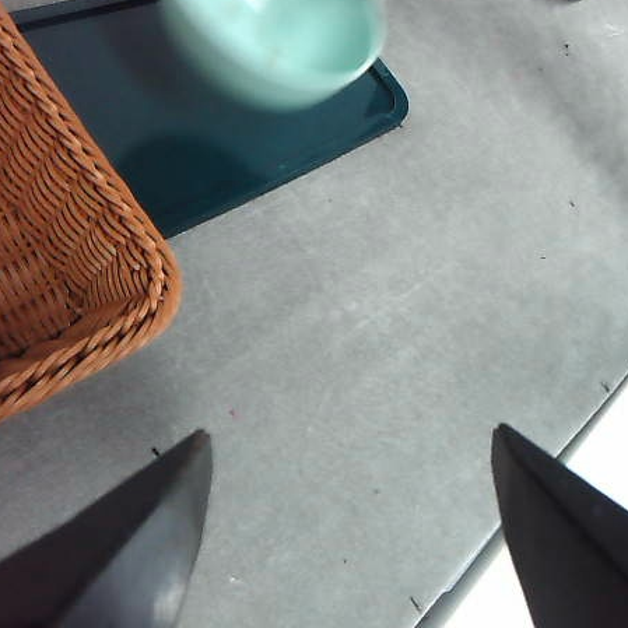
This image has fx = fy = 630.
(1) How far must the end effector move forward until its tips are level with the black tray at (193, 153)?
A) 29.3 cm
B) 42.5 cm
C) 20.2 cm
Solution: A
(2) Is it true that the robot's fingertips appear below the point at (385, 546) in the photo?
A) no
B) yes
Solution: A
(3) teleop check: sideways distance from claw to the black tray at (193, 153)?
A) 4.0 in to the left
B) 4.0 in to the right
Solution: A
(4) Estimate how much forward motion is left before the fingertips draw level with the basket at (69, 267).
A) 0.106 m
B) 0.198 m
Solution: B
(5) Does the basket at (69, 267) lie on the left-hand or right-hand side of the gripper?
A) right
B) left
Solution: B
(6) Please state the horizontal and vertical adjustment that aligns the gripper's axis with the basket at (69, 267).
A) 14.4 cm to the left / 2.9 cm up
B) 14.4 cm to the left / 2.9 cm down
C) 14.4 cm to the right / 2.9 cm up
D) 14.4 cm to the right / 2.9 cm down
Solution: B
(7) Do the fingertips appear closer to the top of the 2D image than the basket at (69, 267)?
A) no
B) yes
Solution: A
